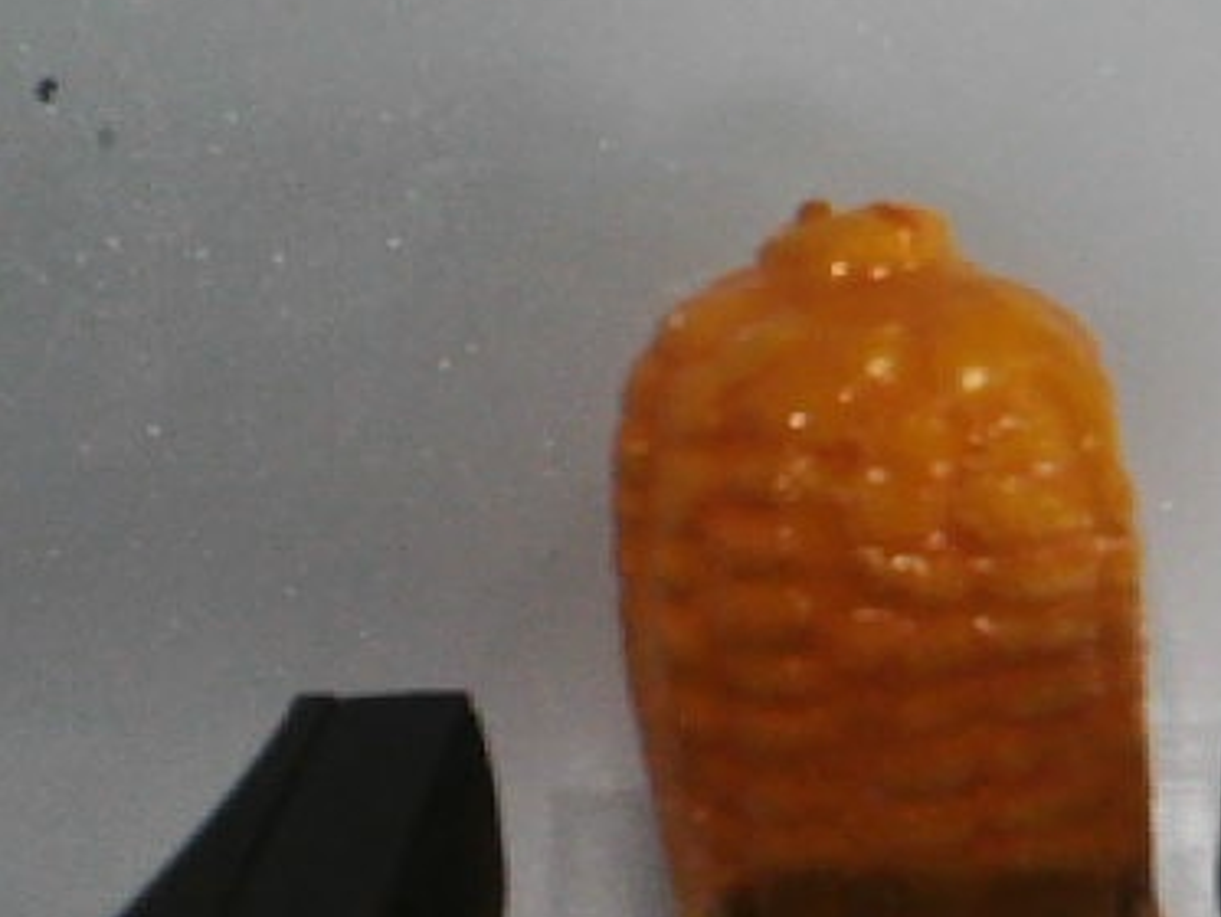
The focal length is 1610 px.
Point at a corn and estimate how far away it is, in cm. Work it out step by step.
Position in the image: (878, 542)
Endpoints: (643, 724), (1140, 694)
Size in pixels = √((1140 - 643)² + (724 - 694)²) = 498 px
Physical size ≈ 3.9 cm
Depth = focal length × physical size / size in pixels = 1610 × 3.9 / 498 = 12.6 cm
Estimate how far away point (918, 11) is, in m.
0.159
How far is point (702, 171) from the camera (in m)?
0.157
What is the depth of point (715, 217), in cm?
15.7
